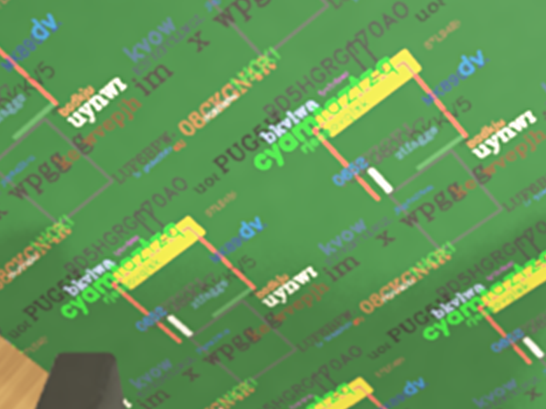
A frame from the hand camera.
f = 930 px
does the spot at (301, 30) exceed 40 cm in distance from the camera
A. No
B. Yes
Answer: A
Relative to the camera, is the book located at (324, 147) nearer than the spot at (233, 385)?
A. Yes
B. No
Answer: A
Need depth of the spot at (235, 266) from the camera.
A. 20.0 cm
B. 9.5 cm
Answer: A
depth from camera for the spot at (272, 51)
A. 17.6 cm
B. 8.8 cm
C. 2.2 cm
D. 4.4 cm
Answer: A
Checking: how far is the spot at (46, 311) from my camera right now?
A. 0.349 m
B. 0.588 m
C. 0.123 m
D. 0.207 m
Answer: D
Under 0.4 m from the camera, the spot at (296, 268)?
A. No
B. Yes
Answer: B
